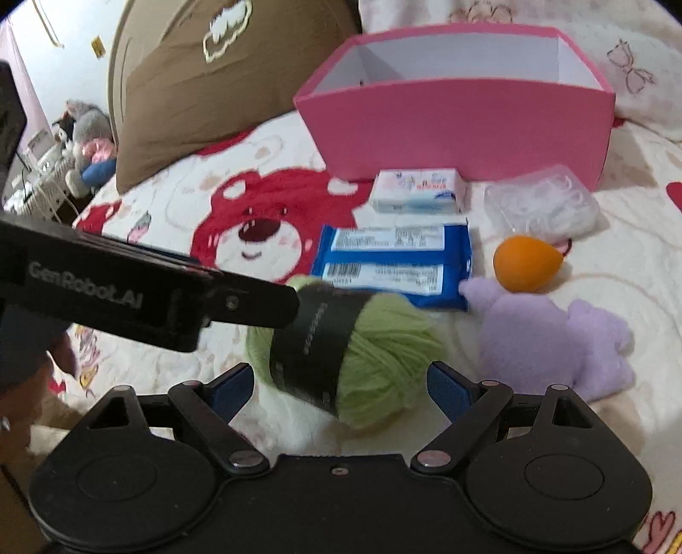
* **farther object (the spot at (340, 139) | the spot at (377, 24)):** spot at (377, 24)
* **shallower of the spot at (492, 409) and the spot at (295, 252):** spot at (492, 409)
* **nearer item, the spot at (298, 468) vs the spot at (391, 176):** spot at (298, 468)
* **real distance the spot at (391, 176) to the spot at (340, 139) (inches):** 2.4
